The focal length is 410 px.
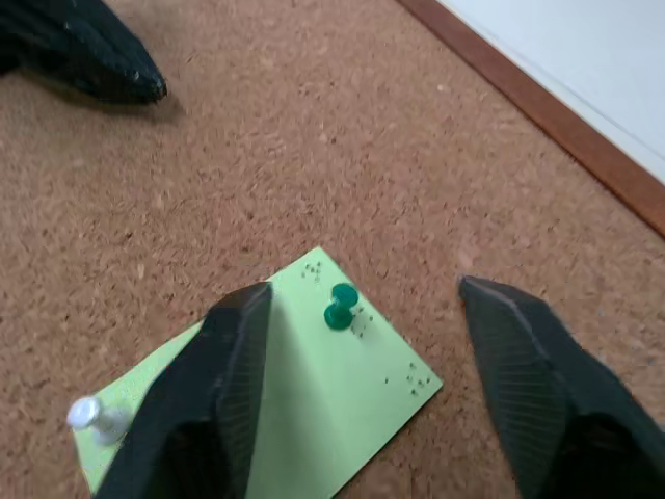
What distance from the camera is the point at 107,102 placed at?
0.514ft

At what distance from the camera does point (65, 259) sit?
116 millimetres

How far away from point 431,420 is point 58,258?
110 millimetres

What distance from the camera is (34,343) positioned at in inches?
4.02

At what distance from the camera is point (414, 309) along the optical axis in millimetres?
113

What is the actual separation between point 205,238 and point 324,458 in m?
0.069

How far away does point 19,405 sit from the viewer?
0.094 metres

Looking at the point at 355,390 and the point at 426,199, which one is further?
the point at 426,199

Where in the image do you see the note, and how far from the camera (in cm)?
(312,385), 9.9 cm

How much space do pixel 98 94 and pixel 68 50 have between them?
0.050 feet

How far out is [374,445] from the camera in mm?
92

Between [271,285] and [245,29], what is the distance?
0.141 m

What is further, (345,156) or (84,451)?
(345,156)

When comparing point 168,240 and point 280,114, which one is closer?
point 168,240

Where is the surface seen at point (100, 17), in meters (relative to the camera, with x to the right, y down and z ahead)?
(-0.079, -0.082, 0.142)

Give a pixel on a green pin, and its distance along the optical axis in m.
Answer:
(341, 308), 0.104 m

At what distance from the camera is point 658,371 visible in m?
0.107

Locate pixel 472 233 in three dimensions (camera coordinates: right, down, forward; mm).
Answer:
(46, -5, 129)

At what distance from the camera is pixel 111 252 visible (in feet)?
0.389
